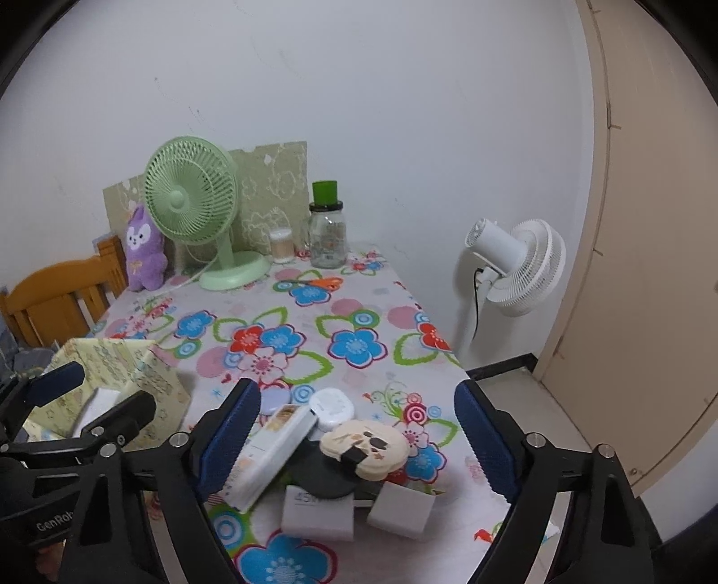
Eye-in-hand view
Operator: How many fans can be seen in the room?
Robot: There are two fans.
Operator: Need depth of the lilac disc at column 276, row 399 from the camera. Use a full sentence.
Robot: The z-distance from the camera to the lilac disc at column 276, row 399 is 0.292 m.
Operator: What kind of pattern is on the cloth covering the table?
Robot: The tablecloth has a colorful floral pattern on a pale background.
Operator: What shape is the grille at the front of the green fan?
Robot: The green fan's grille is round.
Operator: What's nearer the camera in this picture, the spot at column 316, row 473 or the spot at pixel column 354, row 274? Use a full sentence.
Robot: From the camera's viewpoint, the closer of the spot at column 316, row 473 and the spot at pixel column 354, row 274 is the spot at column 316, row 473.
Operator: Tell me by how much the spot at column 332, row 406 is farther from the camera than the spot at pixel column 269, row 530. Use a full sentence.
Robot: Compared with the spot at pixel column 269, row 530, the spot at column 332, row 406 is farther from the lens by 0.101 m.
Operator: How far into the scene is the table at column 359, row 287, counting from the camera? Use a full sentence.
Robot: From where the picture was taken, the table at column 359, row 287 is about 0.526 m away.
